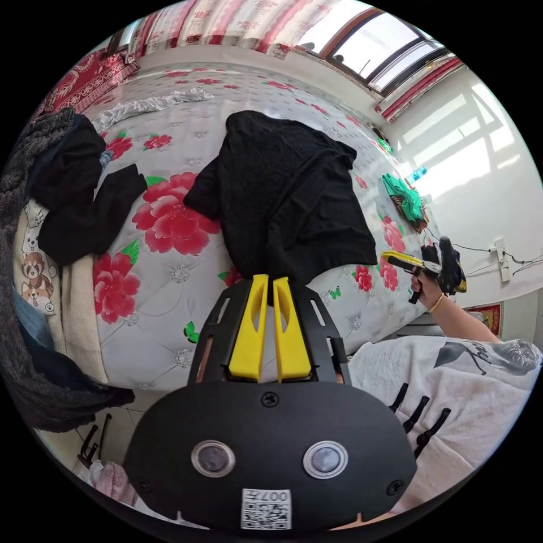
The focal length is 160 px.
Along the viewing direction, how far away is point (204, 236) in cm? No need to be exact. Spell it out. Answer: Twenty-nine centimetres.
Along the viewing direction, how far away is point (338, 172) in cm? No need to be exact. Spell it out. Answer: Forty-seven centimetres.
Along the viewing direction, how far away is point (175, 248) in cm? No need to be exact. Spell it out. Answer: Twenty-six centimetres.
Along the viewing direction, how far away is point (271, 360) in cm? No need to be exact. Spell it out. Answer: Twenty-eight centimetres.
Along the viewing direction, how far away is point (343, 196) in cm? No need to be exact. Spell it out. Answer: Forty-five centimetres.
